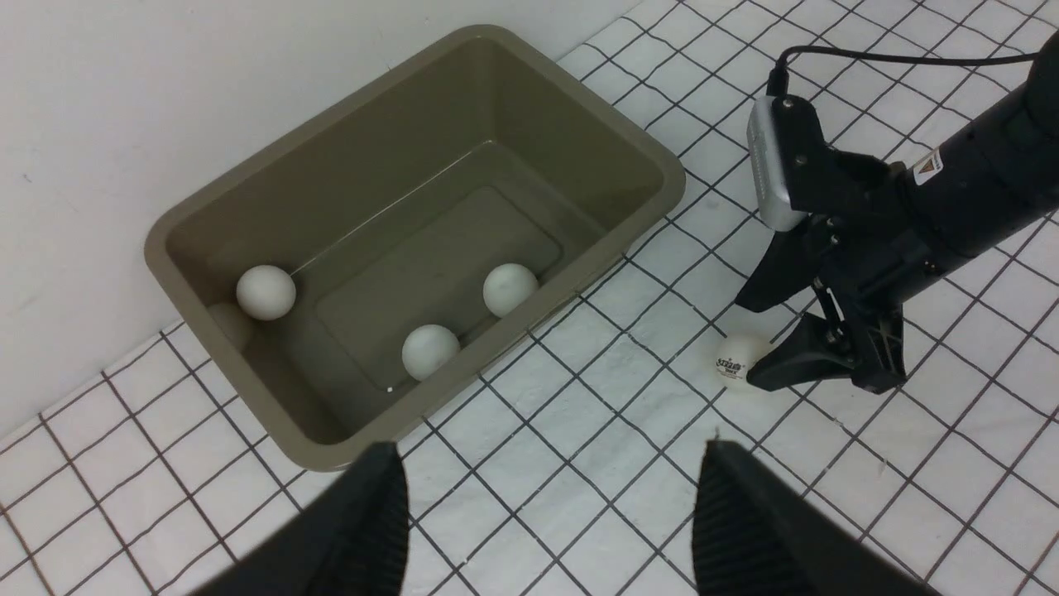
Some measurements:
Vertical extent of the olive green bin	9.7 cm
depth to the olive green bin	59.7 cm
